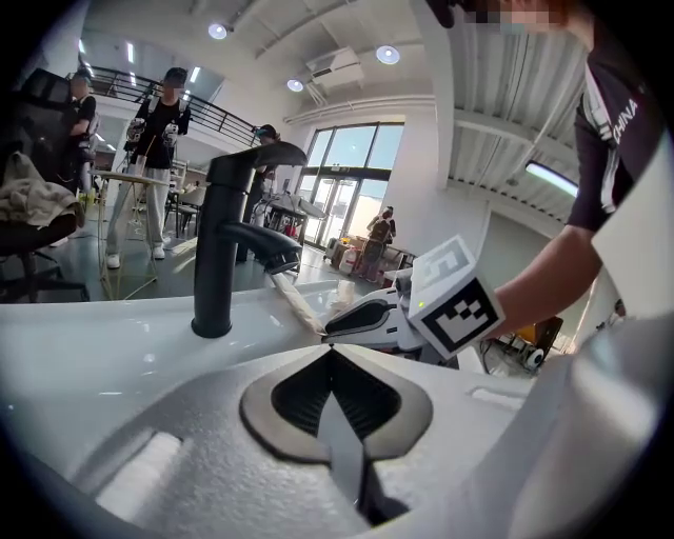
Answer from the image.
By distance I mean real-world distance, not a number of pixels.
From point column 411, row 221 to point column 359, row 275 it is 1.67 metres.
From point column 319, row 166 to point column 399, row 166 it is 2.86 metres.
From point column 281, row 340 to point column 349, row 178 it is 5.09 metres.
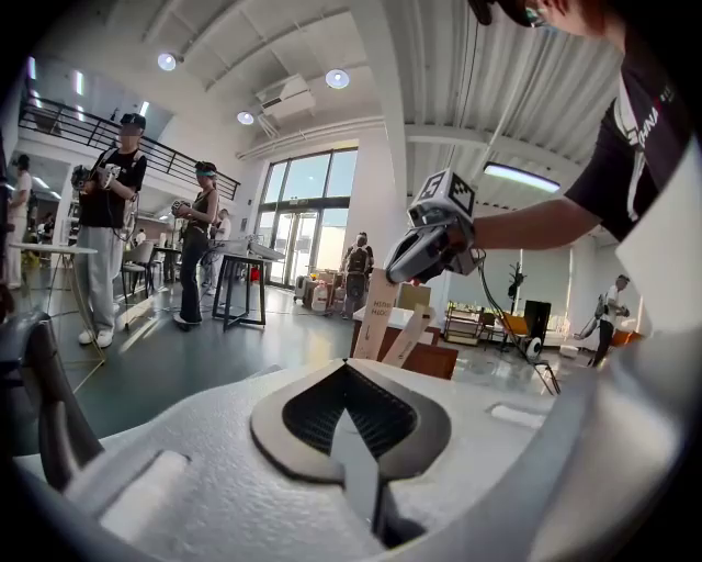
From point column 257, row 216 to point column 373, row 224 it is 4.14 metres.
From point column 384, row 166 to point column 451, row 280 it is 3.04 metres.
From point column 211, row 210 to point column 269, row 170 it is 5.39 metres.
